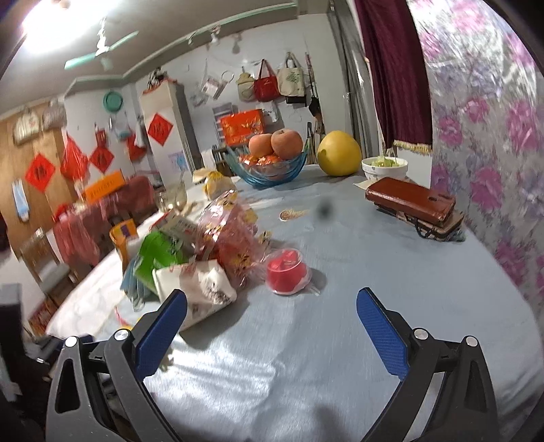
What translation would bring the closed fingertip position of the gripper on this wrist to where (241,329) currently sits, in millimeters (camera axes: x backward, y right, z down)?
(-58, -32, 59)

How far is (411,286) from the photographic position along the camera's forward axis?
0.187m

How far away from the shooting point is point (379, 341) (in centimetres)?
7.8

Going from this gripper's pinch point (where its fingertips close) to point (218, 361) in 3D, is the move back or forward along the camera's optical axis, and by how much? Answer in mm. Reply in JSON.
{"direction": "forward", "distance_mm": 28}

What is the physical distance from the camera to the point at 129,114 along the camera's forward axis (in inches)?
86.12

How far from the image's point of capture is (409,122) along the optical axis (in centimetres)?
62.6

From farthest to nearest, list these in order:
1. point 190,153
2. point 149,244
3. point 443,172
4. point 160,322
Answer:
point 190,153 > point 443,172 > point 149,244 > point 160,322

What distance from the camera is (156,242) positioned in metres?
0.239

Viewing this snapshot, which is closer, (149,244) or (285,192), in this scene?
(149,244)

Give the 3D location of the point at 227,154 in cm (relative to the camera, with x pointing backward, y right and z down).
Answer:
(-58.6, -13.6, -23.1)

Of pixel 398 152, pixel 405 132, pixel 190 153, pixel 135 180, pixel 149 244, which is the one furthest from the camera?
pixel 190 153

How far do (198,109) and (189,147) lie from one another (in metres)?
0.521

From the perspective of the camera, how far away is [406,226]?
11.11 inches

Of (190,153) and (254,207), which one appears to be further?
(190,153)

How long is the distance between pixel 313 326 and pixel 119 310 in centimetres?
26.1

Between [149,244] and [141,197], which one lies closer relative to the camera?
[149,244]

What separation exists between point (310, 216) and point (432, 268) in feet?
0.744

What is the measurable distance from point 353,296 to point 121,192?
6.191 ft

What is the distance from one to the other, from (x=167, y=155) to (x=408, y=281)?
9.011 ft

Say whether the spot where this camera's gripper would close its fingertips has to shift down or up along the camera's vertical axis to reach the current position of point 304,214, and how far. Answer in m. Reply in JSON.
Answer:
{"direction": "up", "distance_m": 0.070}

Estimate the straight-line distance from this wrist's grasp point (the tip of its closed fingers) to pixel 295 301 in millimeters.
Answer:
90

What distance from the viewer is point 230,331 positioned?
0.613ft

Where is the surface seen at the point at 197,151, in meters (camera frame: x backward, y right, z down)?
(-2.456, -0.985, -1.041)

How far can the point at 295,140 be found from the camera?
493 mm

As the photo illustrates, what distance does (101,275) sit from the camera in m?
0.309

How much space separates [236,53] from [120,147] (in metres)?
1.984

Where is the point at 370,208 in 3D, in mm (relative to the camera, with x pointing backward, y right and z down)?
(-355, 178, -44)
